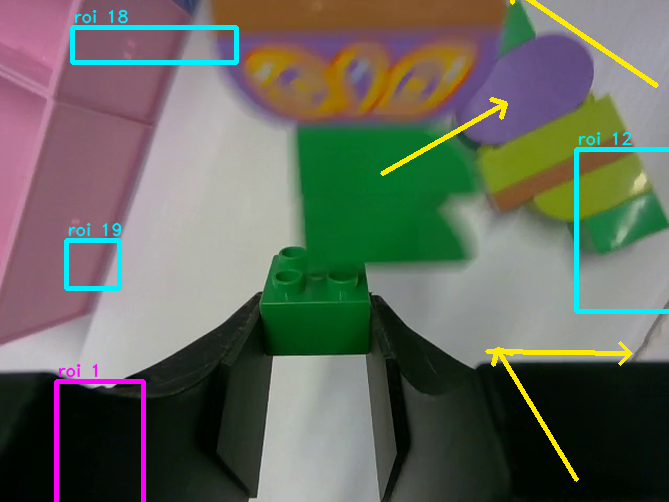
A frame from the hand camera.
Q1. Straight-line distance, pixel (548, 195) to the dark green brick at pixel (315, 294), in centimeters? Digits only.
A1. 13.4

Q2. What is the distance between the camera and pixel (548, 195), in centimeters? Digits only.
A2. 19.3

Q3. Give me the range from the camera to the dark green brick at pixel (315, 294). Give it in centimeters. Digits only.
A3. 12.0

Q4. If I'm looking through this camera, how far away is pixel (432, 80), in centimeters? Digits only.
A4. 9.1

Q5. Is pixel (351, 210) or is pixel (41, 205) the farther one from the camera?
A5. pixel (41, 205)

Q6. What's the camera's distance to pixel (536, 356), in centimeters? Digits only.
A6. 23.1

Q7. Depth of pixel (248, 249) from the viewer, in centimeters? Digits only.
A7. 26.4

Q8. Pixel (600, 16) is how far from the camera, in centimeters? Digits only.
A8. 20.5

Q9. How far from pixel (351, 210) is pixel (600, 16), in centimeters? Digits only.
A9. 19.4

